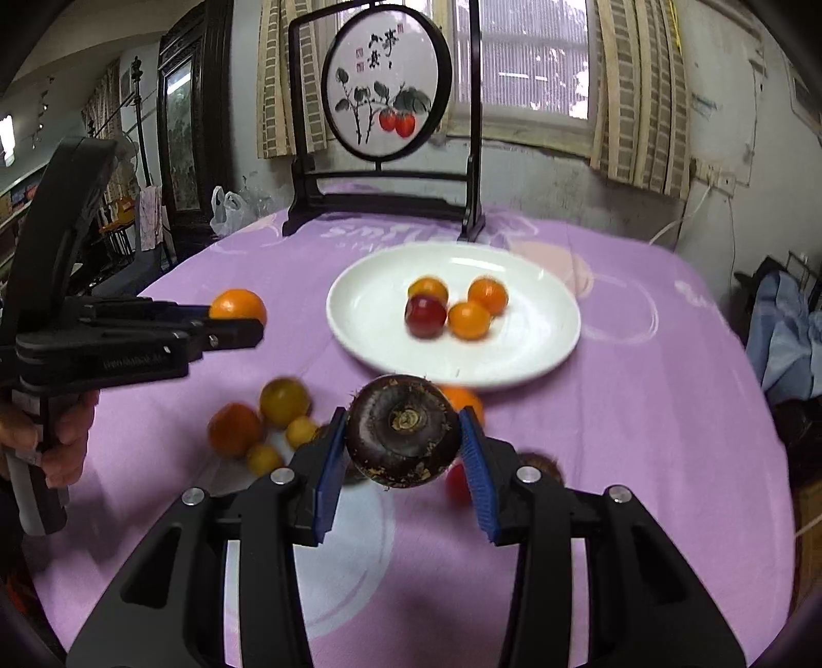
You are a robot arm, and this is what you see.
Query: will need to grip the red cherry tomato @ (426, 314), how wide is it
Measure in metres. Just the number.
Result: 0.038
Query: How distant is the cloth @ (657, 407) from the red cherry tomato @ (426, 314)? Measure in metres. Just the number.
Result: 0.233
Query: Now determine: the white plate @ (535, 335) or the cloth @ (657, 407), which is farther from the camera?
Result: white plate
